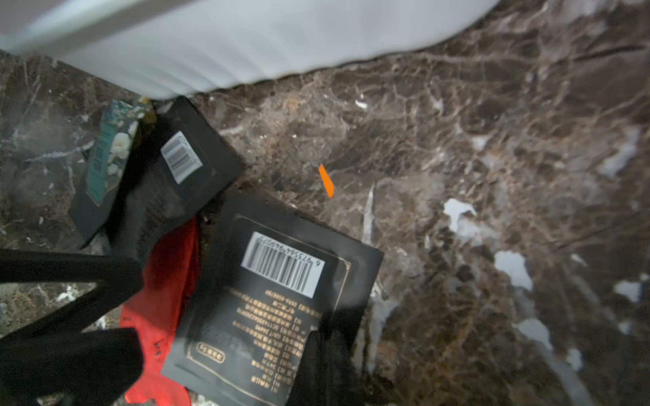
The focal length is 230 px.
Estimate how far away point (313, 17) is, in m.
0.07
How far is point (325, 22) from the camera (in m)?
0.08
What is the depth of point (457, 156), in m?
0.09
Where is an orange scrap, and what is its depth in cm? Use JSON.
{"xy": [326, 181], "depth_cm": 10.6}
